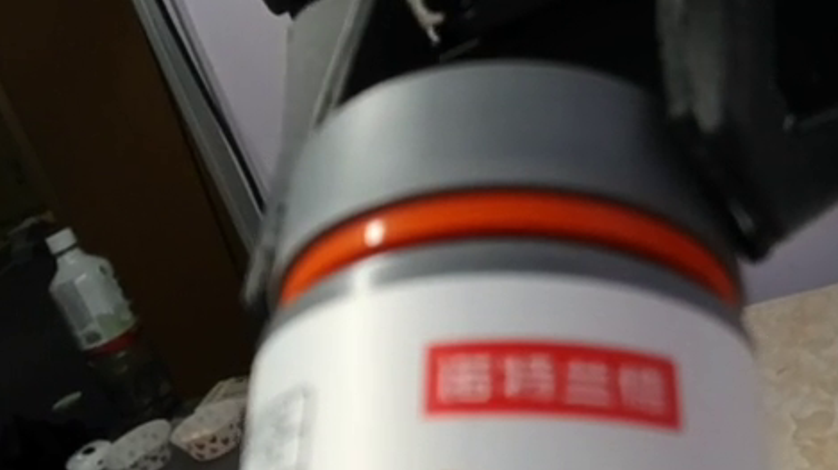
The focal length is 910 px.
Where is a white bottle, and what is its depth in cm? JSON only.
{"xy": [90, 297], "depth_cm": 95.4}
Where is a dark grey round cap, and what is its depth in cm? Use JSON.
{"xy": [510, 125], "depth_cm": 8.1}
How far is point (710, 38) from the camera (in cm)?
8.6
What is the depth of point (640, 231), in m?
0.077
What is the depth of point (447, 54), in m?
0.163
